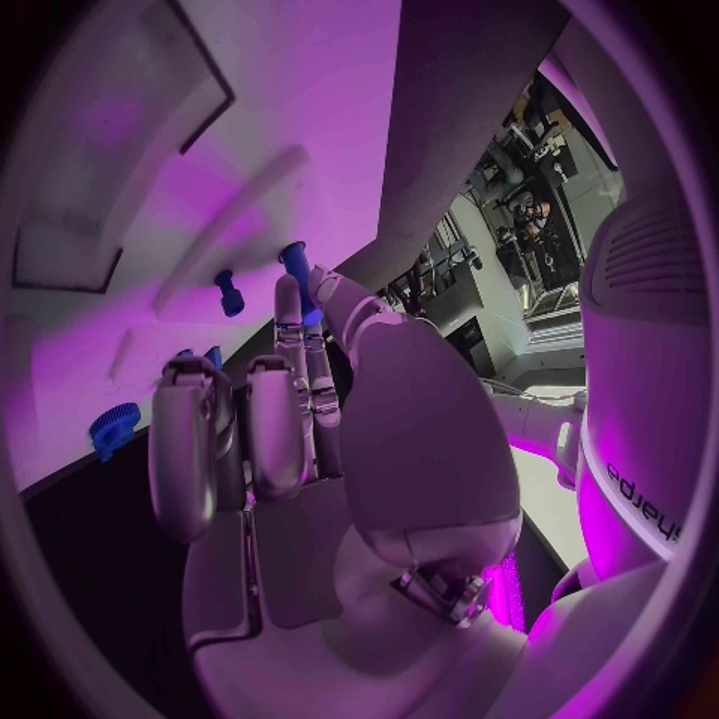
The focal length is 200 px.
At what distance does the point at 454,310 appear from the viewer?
4.620 feet

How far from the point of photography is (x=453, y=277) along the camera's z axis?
1.393 m

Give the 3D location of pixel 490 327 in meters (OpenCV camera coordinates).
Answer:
(2.105, -0.394, 2.677)

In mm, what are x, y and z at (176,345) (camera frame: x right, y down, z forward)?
(-137, -8, 118)

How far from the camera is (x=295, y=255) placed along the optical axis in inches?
4.87

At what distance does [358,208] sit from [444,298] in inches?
57.50

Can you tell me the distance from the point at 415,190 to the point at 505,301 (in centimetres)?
339.6

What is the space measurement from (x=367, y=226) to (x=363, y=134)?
11.2cm

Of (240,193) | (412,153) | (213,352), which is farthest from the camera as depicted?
(213,352)

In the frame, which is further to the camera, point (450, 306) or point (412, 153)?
point (450, 306)

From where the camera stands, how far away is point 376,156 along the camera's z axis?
103 mm

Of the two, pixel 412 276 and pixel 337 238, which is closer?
pixel 337 238

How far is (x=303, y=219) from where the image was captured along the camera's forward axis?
4.44 inches

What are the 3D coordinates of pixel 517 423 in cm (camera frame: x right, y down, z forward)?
(34.5, 10.9, 33.4)

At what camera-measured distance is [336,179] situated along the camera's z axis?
103 mm

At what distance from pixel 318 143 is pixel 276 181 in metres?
0.025

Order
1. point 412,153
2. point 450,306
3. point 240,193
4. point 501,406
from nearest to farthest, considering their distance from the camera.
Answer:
point 240,193 → point 412,153 → point 501,406 → point 450,306

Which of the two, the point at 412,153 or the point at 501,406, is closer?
the point at 412,153

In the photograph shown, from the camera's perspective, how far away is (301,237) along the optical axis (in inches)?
5.06

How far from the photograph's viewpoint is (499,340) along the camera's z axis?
2691mm

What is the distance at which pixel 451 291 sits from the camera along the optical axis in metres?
1.394

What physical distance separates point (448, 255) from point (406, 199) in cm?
136.9

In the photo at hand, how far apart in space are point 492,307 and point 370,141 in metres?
3.342
